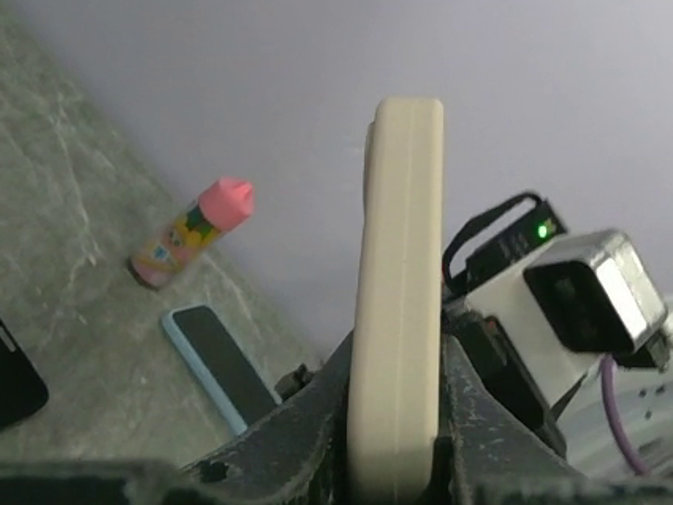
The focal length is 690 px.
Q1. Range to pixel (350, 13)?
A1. 76.9 cm

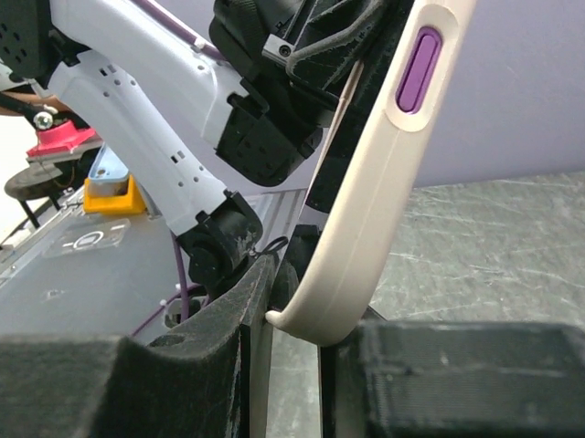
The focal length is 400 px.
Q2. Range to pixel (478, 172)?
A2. 66.3 cm

